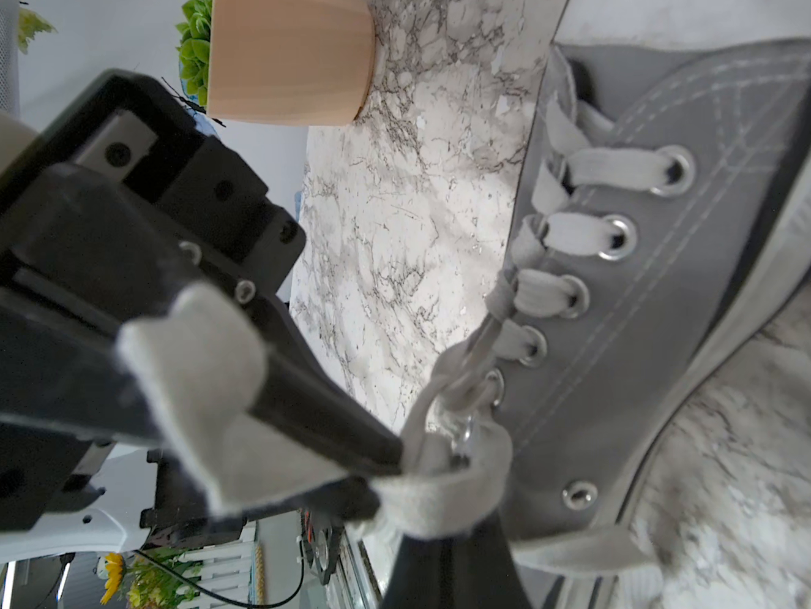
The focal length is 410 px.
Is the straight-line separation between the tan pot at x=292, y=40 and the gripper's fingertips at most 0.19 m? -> no
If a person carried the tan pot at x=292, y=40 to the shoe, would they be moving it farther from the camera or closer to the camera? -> closer
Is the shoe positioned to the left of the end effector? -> no
